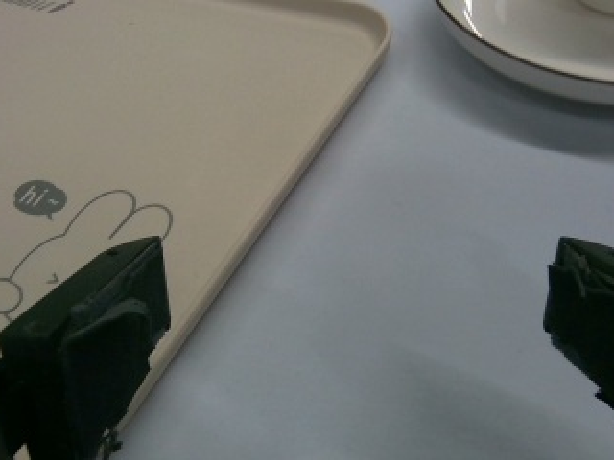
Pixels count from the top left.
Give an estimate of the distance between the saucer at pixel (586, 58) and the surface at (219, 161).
~18.4 cm
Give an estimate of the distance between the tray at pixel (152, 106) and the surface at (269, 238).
~11.5 cm
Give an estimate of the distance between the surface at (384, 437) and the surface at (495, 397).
~3.8 cm
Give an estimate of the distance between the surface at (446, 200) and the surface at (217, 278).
~9.8 cm
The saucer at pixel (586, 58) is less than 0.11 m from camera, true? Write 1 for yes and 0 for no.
0
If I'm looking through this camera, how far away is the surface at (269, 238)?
~17.3 cm
